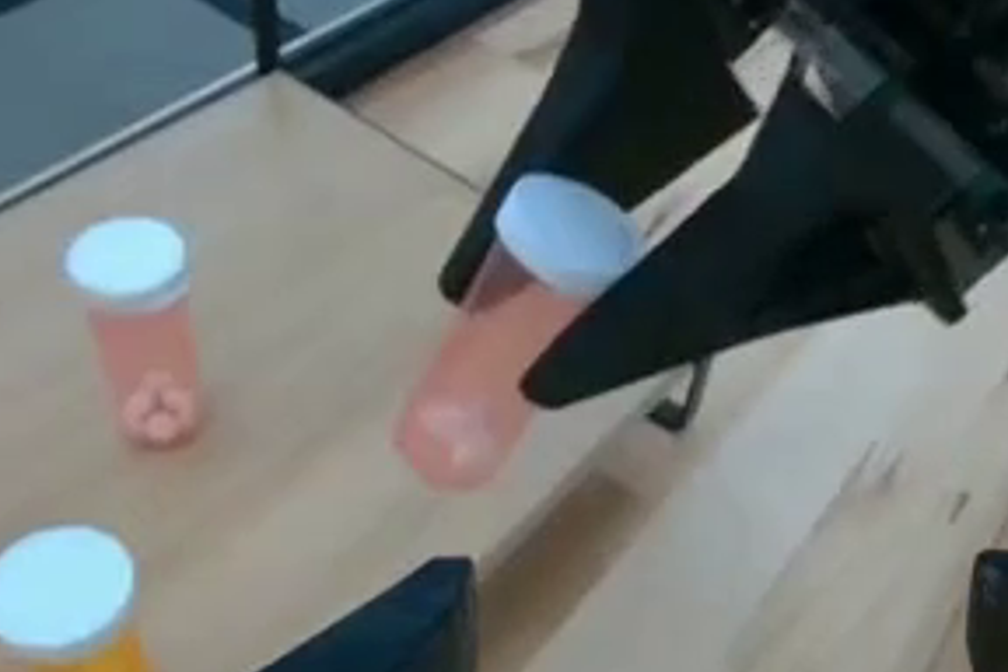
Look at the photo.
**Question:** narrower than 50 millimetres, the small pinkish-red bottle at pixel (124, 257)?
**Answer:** Yes.

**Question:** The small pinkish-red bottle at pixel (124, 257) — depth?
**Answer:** About 26.8 centimetres.

